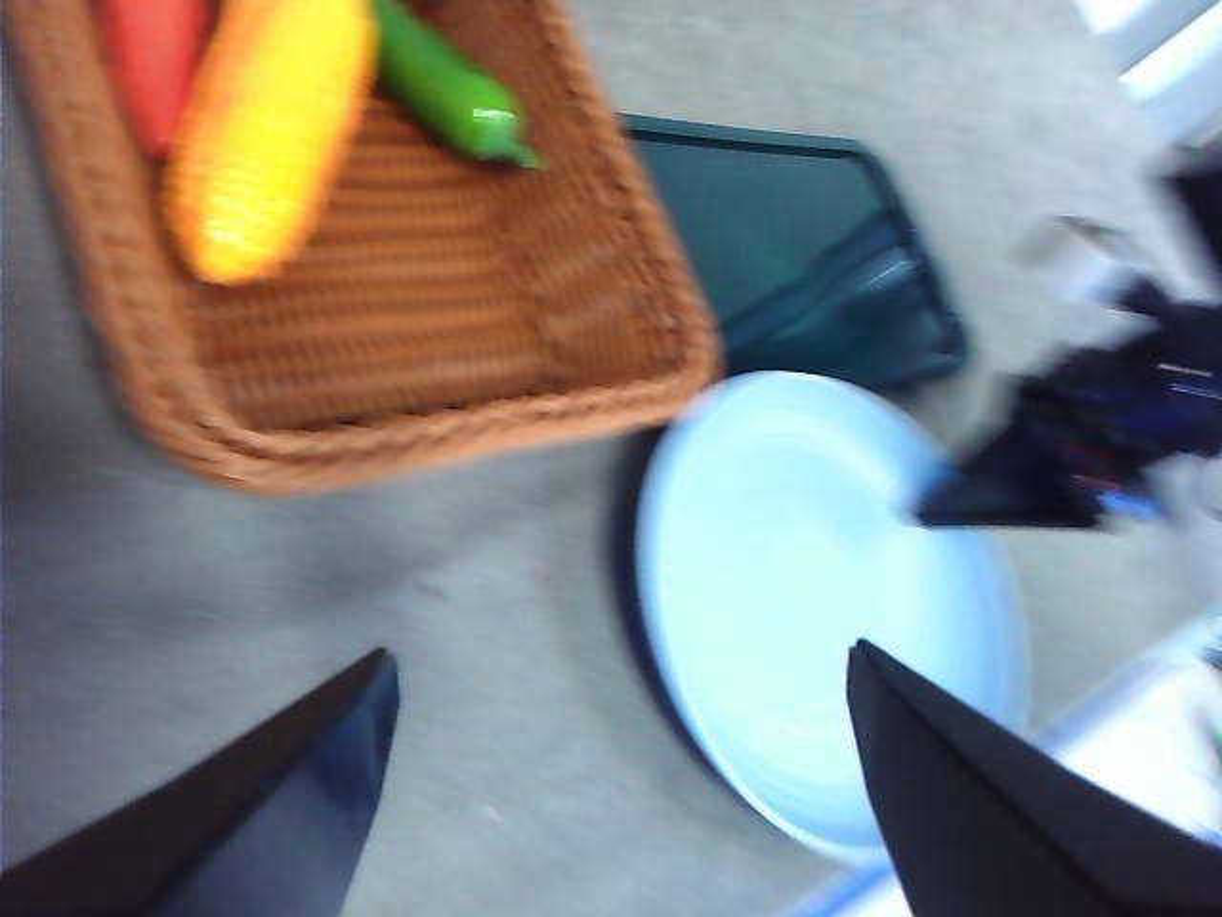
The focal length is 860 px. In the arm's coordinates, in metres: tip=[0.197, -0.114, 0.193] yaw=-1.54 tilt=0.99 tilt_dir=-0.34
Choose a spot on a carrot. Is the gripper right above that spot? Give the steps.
Carrot: pixel (155, 58)
Going straight down, the gripper lands at: (341, 834)
Error right in the image: about -0.108 m
Error up in the image: about 0.219 m
Image right, in the arm's axes = (cos(yaw), sin(yaw)) = (cos(-1.54), sin(-1.54)) = (0.031, -1.000)
Image up, in the arm's axes = (-sin(yaw), cos(yaw)) = (1.000, 0.031)
Move = error right * image right + error up * image up = -0.108 * (0.031, -1.000) + 0.219 * (1.000, 0.031) = (0.216, 0.115) m
New position = tip + move = (0.197, -0.114) + (0.216, 0.115) = (0.413, 0.001) m
Distance to move = sqrt(0.216^2 + 0.115^2) = 0.245 m
Lined up (within 0.02 m)? 0.245 >= 0.02, so no
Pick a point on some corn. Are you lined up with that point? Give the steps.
Corn: pixel (270, 125)
Going straight down, the gripper lands at: (341, 834)
Error right in the image: about -0.069 m
Error up in the image: about 0.192 m
Image right, in the arm's axes = (cos(yaw), sin(yaw)) = (cos(-1.54), sin(-1.54)) = (0.031, -1.000)
Image up, in the arm's axes = (-sin(yaw), cos(yaw)) = (1.000, 0.031)
Move = error right * image right + error up * image up = -0.069 * (0.031, -1.000) + 0.192 * (1.000, 0.031) = (0.190, 0.075) m
New position = tip + move = (0.197, -0.114) + (0.190, 0.075) = (0.387, -0.039) m
Distance to move = sqrt(0.190^2 + 0.075^2) = 0.204 m
Lined up (within 0.02 m)? 0.204 >= 0.02, so no
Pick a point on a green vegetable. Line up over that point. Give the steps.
Green vegetable: pixel (449, 86)
Going straight down, the gripper lands at: (341, 834)
Error right in the image: about -0.014 m (measured in the arm's xy plane; from this camera angle, the point appears right of the landing spot)
Error up in the image: about 0.263 m
Image right, in the arm's axes = (cos(yaw), sin(yaw)) = (cos(-1.54), sin(-1.54)) = (0.031, -1.000)
Image up, in the arm's axes = (-sin(yaw), cos(yaw)) = (1.000, 0.031)
Move = error right * image right + error up * image up = -0.014 * (0.031, -1.000) + 0.263 * (1.000, 0.031) = (0.263, 0.022) m
New position = tip + move = (0.197, -0.114) + (0.263, 0.022) = (0.460, -0.092) m
Distance to move = sqrt(0.263^2 + 0.022^2) = 0.264 m
Already lined up (within 0.02 m)? 0.264 >= 0.02, so no
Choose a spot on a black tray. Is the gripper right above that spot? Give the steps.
Black tray: pixel (793, 258)
Going straight down, the gripper lands at: (341, 834)
Error right in the image: about 0.194 m
Error up in the image: about 0.304 m
Image right, in the arm's axes = (cos(yaw), sin(yaw)) = (cos(-1.54), sin(-1.54)) = (0.031, -1.000)
Image up, in the arm's axes = (-sin(yaw), cos(yaw)) = (1.000, 0.031)
Move = error right * image right + error up * image up = 0.194 * (0.031, -1.000) + 0.304 * (1.000, 0.031) = (0.310, -0.185) m
New position = tip + move = (0.197, -0.114) + (0.310, -0.185) = (0.507, -0.299) m
Distance to move = sqrt(0.310^2 + (-0.185)^2) = 0.361 m
Lined up (within 0.02 m)? 0.361 >= 0.02, so no
